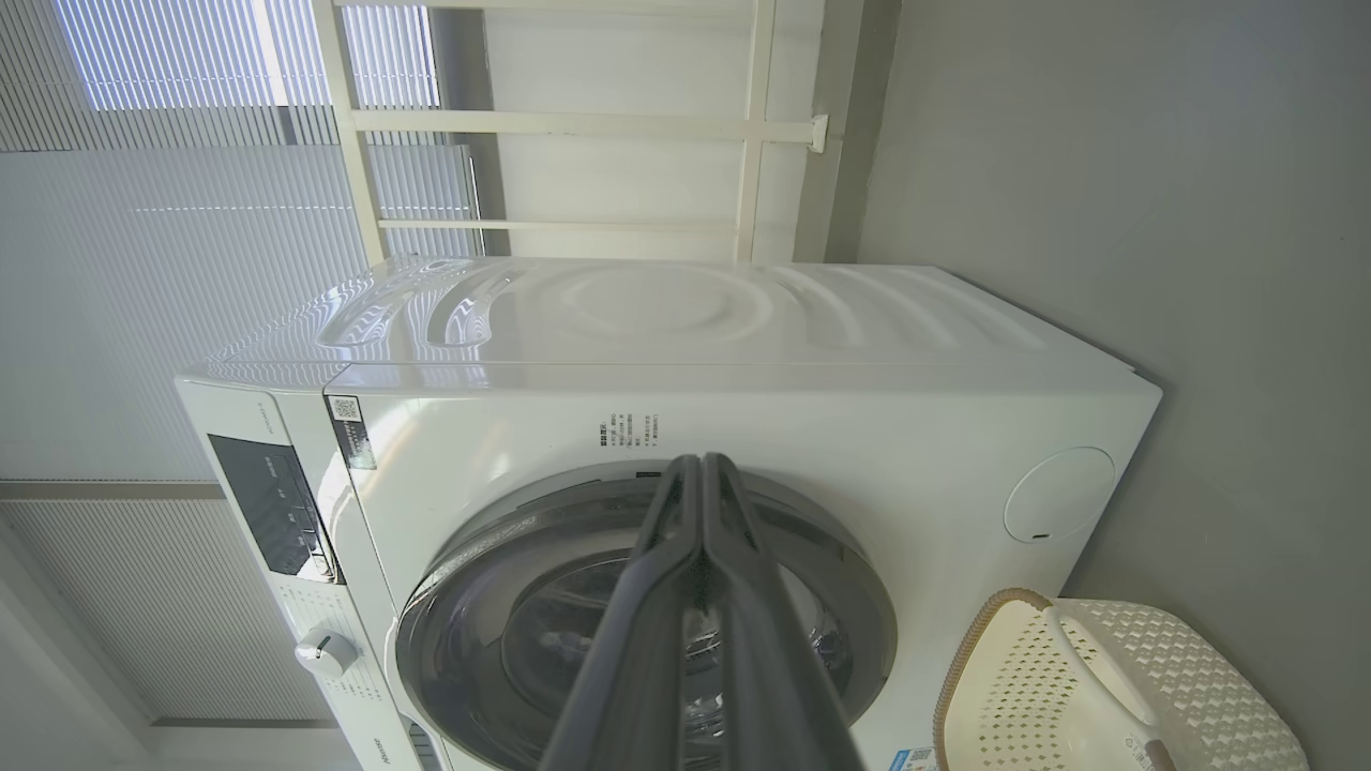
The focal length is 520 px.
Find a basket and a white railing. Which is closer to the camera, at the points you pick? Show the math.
Basket: at (1021, 715), depth: about 51.5 cm
White railing: at (754, 130), depth: about 92.0 cm
Comparison: 51.5 < 92.0
Closer: basket
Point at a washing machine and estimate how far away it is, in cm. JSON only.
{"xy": [445, 424], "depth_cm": 38.0}
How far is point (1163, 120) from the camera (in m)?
0.40
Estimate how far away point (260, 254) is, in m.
1.03
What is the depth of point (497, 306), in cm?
51.0
